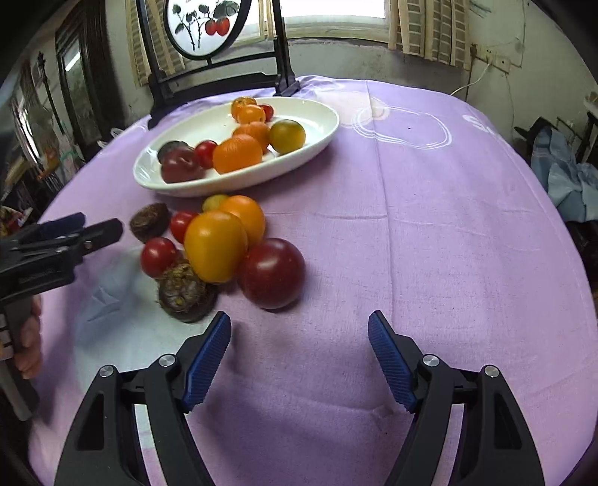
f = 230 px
[INFO] farther of pixel (259, 60) and pixel (391, 414): pixel (259, 60)
[INFO] 3D distance between pixel (415, 261) and pixel (416, 378) (millimetres): 98
[INFO] distance to pixel (318, 243) minus distance to pixel (210, 433) (millimetres): 73
[INFO] farther item, pixel (415, 261) vs pixel (437, 172): pixel (437, 172)
[INFO] viewer distance to pixel (416, 378) (millimetres): 65
[INFO] pixel (391, 414)–pixel (318, 243) distance (millimetres): 120
